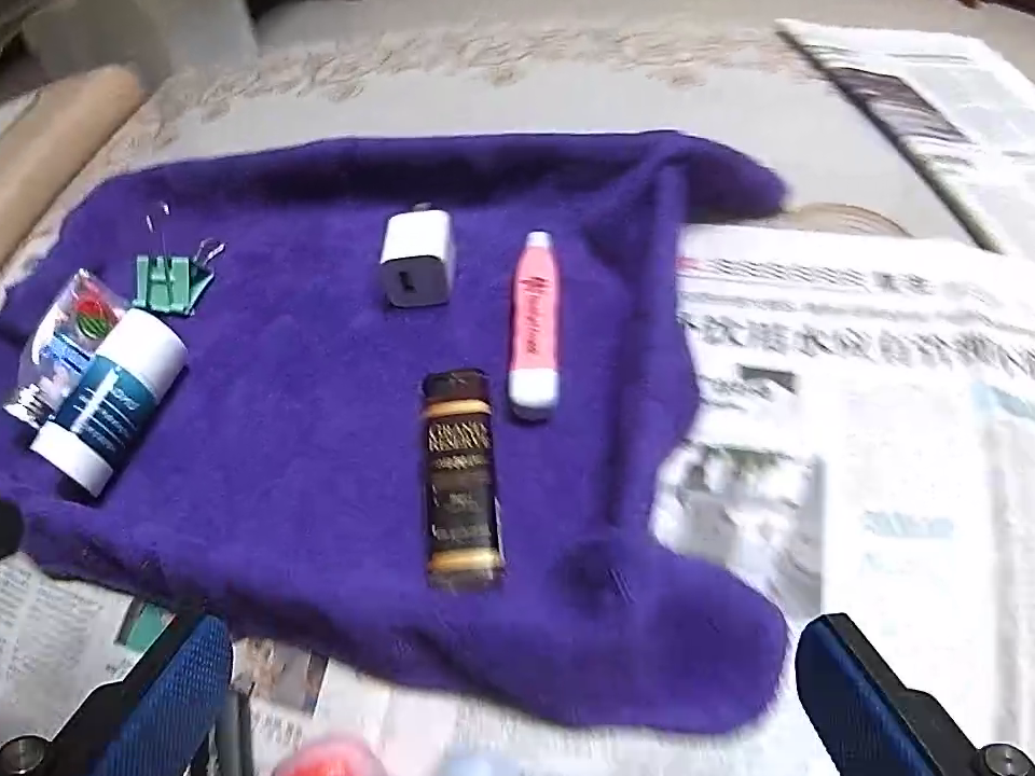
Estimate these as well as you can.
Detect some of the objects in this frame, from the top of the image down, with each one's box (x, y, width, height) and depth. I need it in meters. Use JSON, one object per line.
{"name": "white power adapter", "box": [380, 207, 75, 101], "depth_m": 0.244}
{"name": "pink tube", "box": [508, 231, 52, 189], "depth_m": 0.222}
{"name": "green binder clip", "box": [134, 240, 90, 76], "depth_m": 0.286}
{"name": "clear plastic packet", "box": [4, 269, 125, 159], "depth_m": 0.256}
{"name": "white plastic cap", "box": [95, 308, 92, 92], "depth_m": 0.238}
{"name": "white plastic cap", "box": [508, 368, 50, 51], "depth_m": 0.219}
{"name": "black and gold bottle", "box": [423, 369, 80, 222], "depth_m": 0.194}
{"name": "white plastic cap", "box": [31, 421, 82, 75], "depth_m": 0.213}

